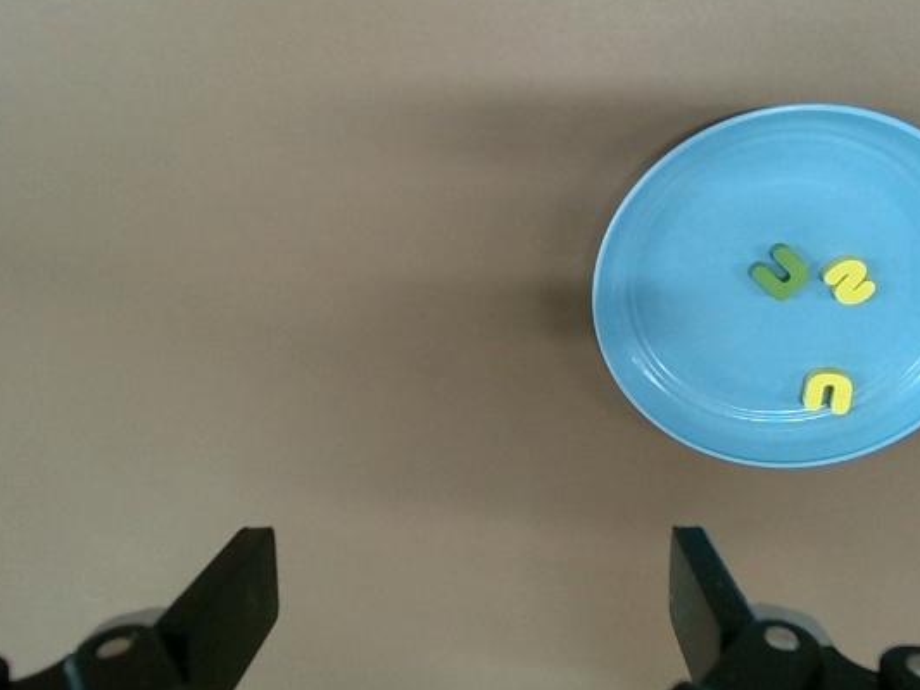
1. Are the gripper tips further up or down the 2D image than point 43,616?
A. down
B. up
B
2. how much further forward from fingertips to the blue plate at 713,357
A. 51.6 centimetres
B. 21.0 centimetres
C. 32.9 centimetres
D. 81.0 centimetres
B
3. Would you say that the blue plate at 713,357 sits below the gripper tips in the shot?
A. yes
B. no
B
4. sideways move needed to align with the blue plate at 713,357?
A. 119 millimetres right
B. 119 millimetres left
A
